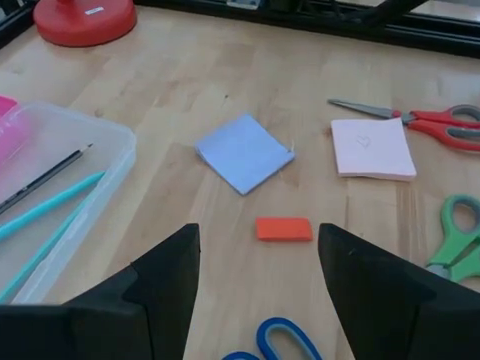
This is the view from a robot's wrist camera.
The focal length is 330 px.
**how much do we shift the wrist sideways to center the fingers on the dark pencil at (16,197)
Tell me briefly.**
From here, 20.5 centimeters left.

**how far in front of the tool tip is the dark pencil at (16,197), along the approach
Tell me briefly.**
About 17.2 centimeters along the axis.

